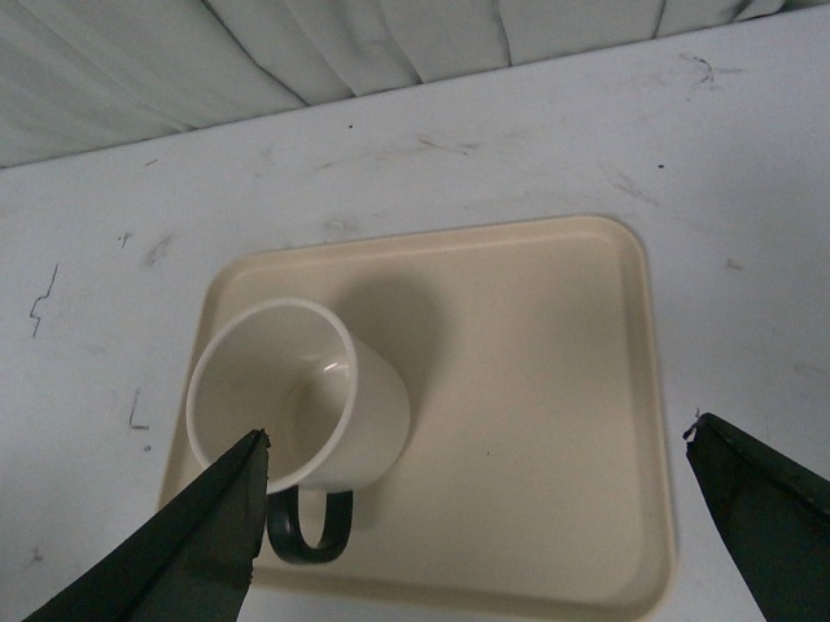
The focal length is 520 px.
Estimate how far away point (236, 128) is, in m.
0.465
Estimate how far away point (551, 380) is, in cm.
29.2
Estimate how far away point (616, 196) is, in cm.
32.3
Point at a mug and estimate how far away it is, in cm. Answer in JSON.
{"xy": [283, 369], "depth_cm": 32.1}
